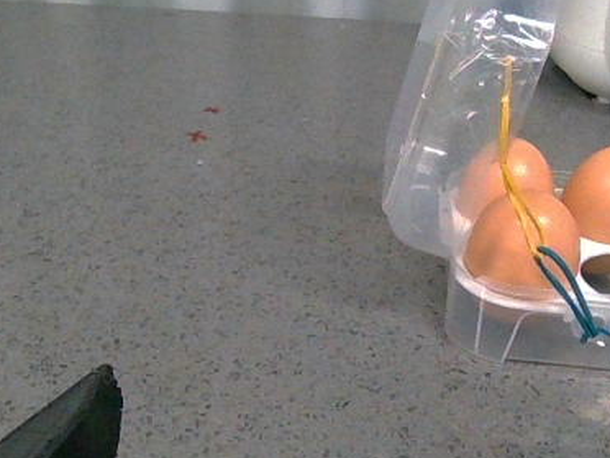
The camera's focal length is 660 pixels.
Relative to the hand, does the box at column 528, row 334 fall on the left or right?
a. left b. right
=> b
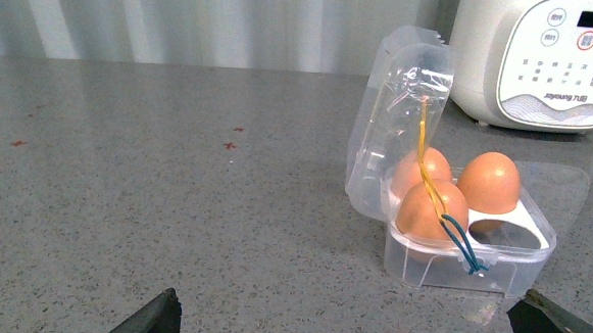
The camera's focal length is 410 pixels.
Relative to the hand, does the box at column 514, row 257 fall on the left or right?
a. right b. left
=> a
